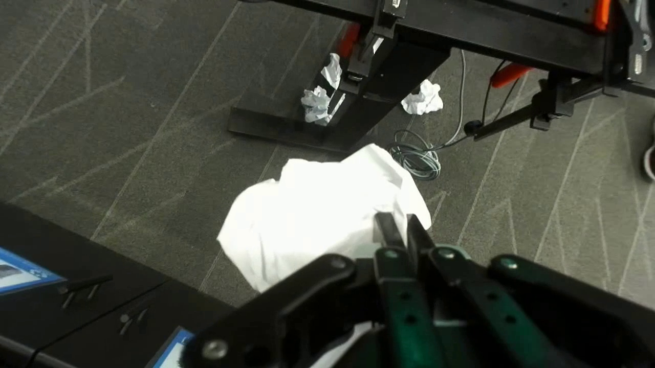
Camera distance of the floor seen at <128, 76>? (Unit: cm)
106.8cm

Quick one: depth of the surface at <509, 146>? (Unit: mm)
1293mm

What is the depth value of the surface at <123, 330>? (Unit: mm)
487mm

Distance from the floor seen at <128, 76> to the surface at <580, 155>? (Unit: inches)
59.3in

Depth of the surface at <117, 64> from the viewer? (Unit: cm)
106.8cm

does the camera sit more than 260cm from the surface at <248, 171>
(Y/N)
N

